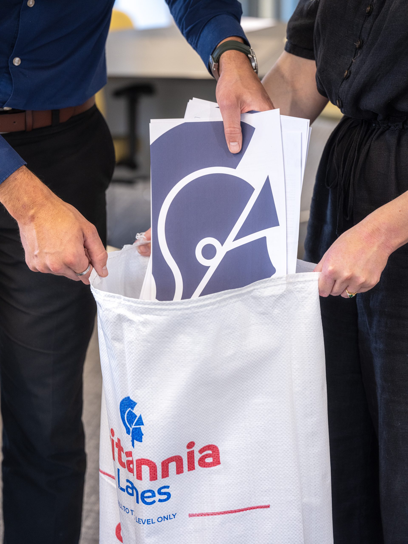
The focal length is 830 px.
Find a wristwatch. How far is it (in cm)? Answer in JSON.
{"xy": [228, 48], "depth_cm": 121.9}
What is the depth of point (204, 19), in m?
1.29
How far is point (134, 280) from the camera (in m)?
1.16
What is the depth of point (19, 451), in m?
1.33
